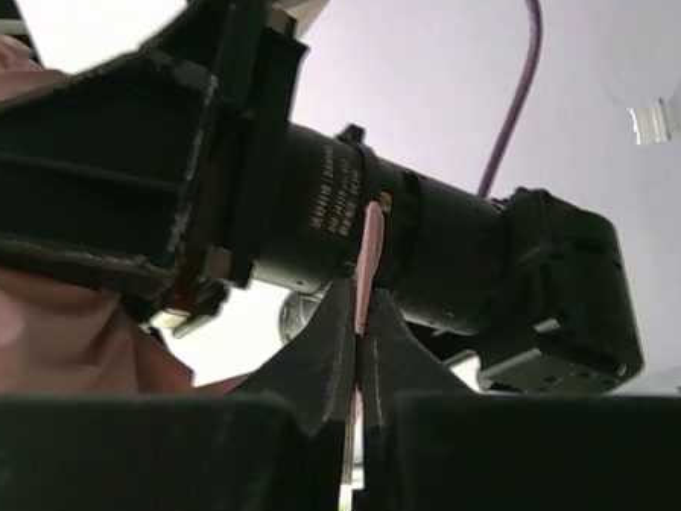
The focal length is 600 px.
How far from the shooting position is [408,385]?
0.09m

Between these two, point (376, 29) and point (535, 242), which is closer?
point (535, 242)

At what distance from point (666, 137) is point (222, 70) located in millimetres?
378

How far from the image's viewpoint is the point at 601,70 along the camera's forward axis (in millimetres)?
589

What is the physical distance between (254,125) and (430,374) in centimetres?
10.6

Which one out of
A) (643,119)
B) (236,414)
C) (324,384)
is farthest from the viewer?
(643,119)

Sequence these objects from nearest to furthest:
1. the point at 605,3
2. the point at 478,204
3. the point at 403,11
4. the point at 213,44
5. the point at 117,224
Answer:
the point at 117,224 < the point at 213,44 < the point at 478,204 < the point at 605,3 < the point at 403,11

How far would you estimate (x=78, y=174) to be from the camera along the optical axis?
0.477 feet

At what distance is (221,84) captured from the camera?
0.16 metres

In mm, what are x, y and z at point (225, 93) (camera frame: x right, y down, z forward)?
(-31, -43, 159)

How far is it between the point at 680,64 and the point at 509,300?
0.47m

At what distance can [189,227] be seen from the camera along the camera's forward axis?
15.1 cm

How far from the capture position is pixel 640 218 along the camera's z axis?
0.63 meters

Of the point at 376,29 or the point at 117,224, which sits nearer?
the point at 117,224

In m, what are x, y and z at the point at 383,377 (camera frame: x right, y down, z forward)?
(0.006, 0.018, 0.088)

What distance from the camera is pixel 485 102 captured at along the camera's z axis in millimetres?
642

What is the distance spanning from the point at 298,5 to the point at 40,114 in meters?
0.11

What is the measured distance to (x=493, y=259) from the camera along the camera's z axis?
0.22m

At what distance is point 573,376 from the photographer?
229 millimetres

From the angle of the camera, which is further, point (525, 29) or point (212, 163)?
point (525, 29)

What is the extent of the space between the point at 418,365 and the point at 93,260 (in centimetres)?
8.4

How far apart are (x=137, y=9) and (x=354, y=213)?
2.156 feet

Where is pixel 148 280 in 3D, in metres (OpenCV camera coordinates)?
(-0.046, 0.006, 0.147)
